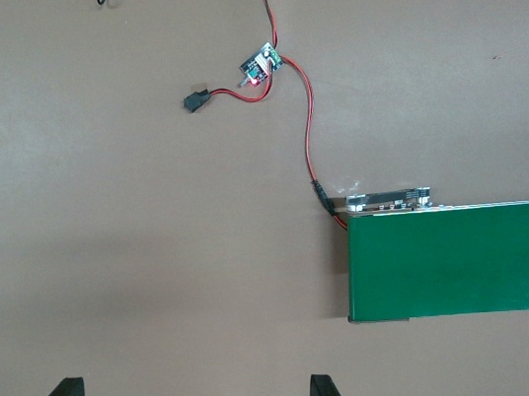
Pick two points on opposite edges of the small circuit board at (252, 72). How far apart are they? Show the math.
Real size ≈ 6.5 cm
Opposite edges: (239, 84), (276, 52)
Size in pixels = √((276 − 239)² + (84 − 52)²) = 49 px
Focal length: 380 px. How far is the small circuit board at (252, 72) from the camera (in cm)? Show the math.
Distance = focal length × real size ÷ size in pixels = 380 × 6.5 ÷ 49 = 50.4 cm
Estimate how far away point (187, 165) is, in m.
0.563
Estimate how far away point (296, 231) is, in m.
0.579
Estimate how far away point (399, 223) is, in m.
0.502
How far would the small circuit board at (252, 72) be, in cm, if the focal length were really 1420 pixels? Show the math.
Distance = focal length × real size ÷ size in pixels = 1420 × 6.5 ÷ 49 = 188.4 cm
